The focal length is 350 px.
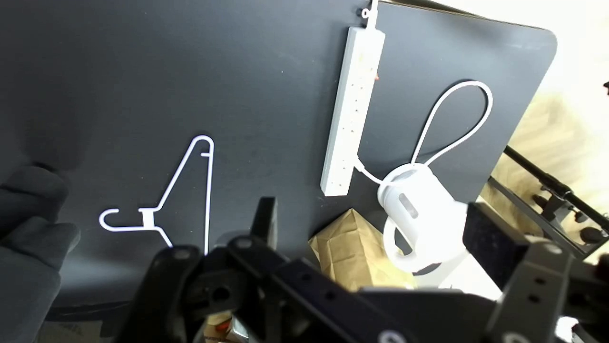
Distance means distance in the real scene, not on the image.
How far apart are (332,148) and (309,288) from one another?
0.600m

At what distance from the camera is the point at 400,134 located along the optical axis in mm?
731

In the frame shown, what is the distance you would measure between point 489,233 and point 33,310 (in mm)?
445

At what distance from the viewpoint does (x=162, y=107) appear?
57.5cm

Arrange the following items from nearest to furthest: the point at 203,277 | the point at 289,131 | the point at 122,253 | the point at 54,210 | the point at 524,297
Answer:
1. the point at 524,297
2. the point at 203,277
3. the point at 54,210
4. the point at 289,131
5. the point at 122,253

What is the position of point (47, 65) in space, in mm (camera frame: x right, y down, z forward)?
(-371, -155, 501)

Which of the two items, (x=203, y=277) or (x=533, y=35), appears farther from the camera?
(x=533, y=35)

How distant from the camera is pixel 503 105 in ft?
2.481

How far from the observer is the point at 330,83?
0.625 m

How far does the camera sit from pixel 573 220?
2146mm

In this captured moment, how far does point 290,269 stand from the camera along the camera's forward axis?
0.311ft

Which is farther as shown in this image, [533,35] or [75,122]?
[533,35]

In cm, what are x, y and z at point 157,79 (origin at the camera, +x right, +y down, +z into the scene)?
(-23.4, -14.8, 54.9)

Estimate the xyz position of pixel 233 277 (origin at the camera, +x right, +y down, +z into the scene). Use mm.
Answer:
(-23, 33, 112)

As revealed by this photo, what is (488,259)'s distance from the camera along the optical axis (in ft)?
0.456

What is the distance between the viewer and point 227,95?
0.591m

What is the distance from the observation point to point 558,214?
205.9cm

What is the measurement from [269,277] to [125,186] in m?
0.636

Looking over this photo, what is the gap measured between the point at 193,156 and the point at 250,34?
240mm

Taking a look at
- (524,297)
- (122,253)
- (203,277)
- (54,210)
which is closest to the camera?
(524,297)

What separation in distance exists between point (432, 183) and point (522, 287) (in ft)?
2.218

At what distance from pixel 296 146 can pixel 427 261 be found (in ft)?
1.143

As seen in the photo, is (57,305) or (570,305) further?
(57,305)
